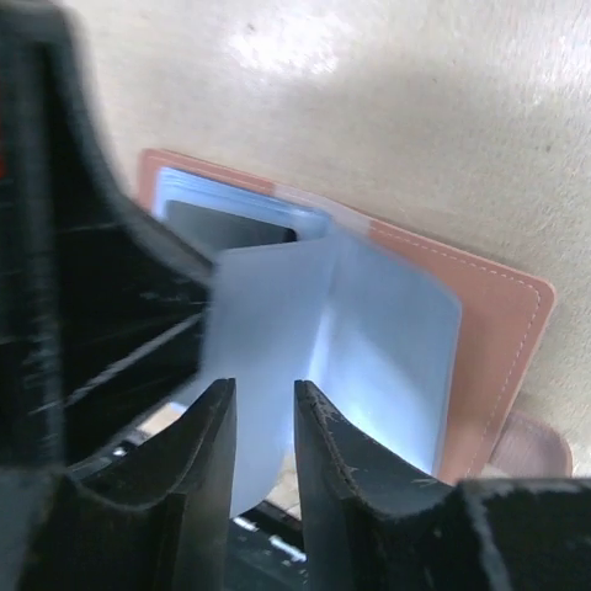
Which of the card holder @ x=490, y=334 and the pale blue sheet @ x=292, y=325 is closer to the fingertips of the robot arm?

the pale blue sheet

